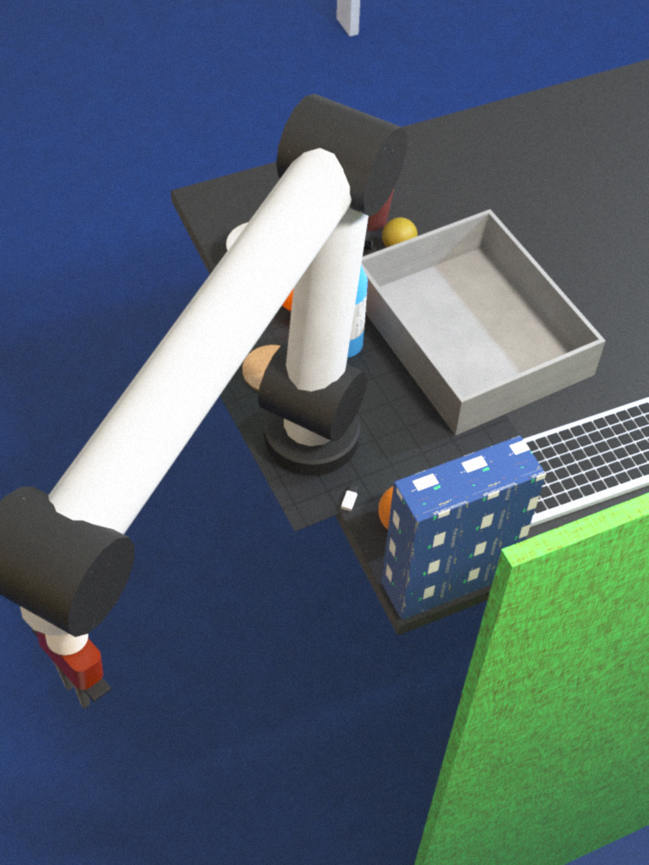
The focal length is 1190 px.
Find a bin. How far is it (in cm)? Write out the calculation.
Position in the image: (477, 321)
Edge pixels: (418, 235), (538, 399)
Size in the image = sqrt((538 - 418)^2 + (399 - 235)^2) = 203 px
Real size ≈ 32.2 cm
Distance from the camera = focal length * real size / size in the image = 1190 * 32.2 / 203 = 188.8 cm
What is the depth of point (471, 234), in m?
1.90
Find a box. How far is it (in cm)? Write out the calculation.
Position in the image: (458, 524)
Edge pixels: (384, 556), (539, 494)
Size in the image = sqrt((539 - 384)^2 + (556 - 494)^2) = 167 px
Real size ≈ 21.3 cm
Distance from the camera = focal length * real size / size in the image = 1190 * 21.3 / 167 = 151.8 cm
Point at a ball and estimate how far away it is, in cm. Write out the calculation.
Position in the image: (398, 231)
Edge pixels: (382, 236), (413, 224)
Size in the image = sqrt((413 - 382)^2 + (236 - 224)^2) = 33 px
Real size ≈ 5.2 cm
Distance from the camera = focal length * real size / size in the image = 1190 * 5.2 / 33 = 187.5 cm
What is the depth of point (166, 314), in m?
3.08
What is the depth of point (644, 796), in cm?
209.4
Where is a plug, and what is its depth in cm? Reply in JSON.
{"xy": [350, 497], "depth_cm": 164.1}
